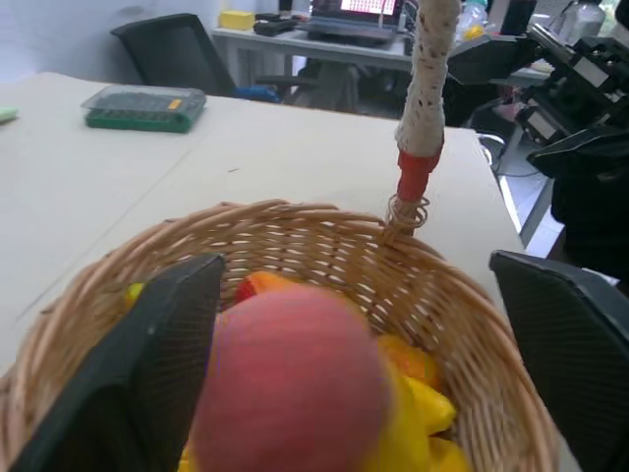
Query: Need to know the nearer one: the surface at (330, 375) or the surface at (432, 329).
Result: The surface at (330, 375)
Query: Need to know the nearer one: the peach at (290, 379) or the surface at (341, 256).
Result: The peach at (290, 379)
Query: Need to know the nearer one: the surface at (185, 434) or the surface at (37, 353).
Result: The surface at (185, 434)
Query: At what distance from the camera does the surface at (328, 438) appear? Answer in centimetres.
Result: About 10.3 centimetres
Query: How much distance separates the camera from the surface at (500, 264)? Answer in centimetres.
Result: About 10.0 centimetres
